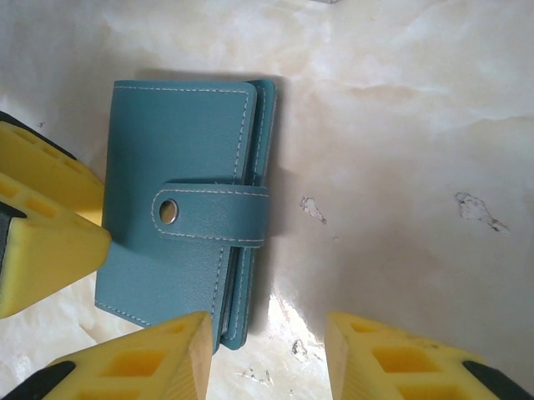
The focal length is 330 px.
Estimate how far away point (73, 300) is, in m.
0.182
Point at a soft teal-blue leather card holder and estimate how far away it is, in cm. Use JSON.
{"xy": [188, 145], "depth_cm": 12.7}
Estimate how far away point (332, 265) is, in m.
0.118
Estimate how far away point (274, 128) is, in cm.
12.9
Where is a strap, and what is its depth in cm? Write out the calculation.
Location: (225, 214)
Edge pixels: (207, 240), (212, 184)
Size in the image = sqrt((212 - 207)^2 + (240 - 184)^2) = 56 px
Physical size: about 2.0 cm
Distance = focal length * physical size / size in the image = 330 * 2.0 / 56 = 11.8 cm
